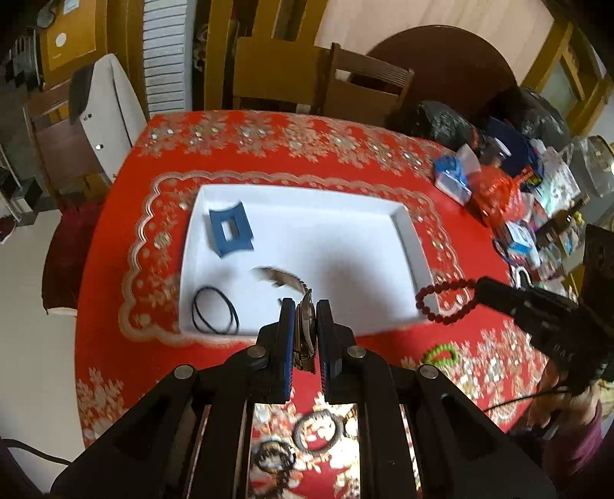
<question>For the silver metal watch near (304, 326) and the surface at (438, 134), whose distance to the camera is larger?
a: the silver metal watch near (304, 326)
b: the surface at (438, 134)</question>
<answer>b</answer>
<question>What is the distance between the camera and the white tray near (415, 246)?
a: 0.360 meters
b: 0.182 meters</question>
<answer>a</answer>
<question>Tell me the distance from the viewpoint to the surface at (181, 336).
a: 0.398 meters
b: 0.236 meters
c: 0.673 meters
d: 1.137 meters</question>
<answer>b</answer>
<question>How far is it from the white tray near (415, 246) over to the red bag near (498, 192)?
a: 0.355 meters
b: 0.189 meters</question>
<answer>a</answer>
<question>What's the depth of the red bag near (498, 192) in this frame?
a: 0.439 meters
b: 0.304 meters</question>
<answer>a</answer>
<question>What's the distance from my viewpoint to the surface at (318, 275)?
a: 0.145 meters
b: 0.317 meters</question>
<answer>b</answer>
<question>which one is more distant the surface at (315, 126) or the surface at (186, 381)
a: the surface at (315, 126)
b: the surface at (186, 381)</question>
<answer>a</answer>
